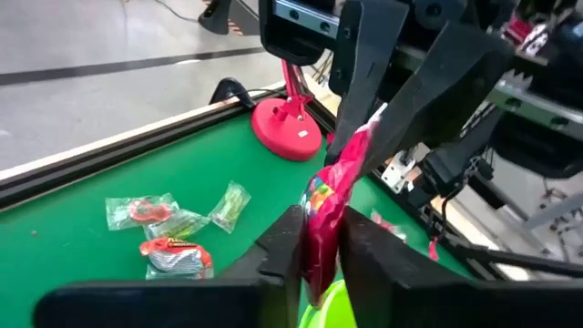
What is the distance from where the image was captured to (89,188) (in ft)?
1.103

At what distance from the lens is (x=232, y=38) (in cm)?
255.6

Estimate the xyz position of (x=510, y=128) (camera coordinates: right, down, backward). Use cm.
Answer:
(11.6, -2.1, -15.7)

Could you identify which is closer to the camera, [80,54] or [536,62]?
[536,62]

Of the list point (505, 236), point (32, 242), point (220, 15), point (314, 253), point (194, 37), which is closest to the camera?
point (314, 253)

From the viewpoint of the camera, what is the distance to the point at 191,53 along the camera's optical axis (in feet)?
6.906

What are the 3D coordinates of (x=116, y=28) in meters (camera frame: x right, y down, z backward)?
(-1.137, -0.883, -1.865)

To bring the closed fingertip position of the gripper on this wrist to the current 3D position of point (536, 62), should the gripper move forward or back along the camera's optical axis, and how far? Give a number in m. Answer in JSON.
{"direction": "forward", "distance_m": 0.019}

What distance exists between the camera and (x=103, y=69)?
1.589 meters

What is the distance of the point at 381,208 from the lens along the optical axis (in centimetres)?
59.3

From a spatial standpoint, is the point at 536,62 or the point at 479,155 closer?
the point at 536,62

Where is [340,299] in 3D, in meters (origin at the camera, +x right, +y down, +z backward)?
(0.049, 0.142, -0.315)

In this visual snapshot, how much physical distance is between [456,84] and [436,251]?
564 millimetres

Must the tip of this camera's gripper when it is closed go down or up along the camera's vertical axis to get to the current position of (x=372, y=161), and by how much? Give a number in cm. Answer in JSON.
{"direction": "up", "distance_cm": 2.1}

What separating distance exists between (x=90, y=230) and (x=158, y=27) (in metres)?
2.225

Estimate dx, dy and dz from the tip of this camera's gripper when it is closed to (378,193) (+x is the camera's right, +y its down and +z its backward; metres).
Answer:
(0.166, 0.037, -0.508)

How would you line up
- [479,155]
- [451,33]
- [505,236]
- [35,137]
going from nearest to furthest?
[451,33], [479,155], [35,137], [505,236]

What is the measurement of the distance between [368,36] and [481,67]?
48 mm

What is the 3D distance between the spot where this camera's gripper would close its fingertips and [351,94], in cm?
5.3

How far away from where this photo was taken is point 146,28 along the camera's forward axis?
202.1 centimetres

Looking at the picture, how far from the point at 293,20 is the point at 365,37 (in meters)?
0.057

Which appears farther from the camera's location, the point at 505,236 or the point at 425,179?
the point at 505,236

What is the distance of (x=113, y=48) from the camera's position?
1734 mm

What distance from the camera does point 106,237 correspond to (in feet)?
1.027

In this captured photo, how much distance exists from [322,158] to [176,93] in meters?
1.447

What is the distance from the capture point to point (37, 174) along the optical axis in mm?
309

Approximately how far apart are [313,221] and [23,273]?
31.3 centimetres
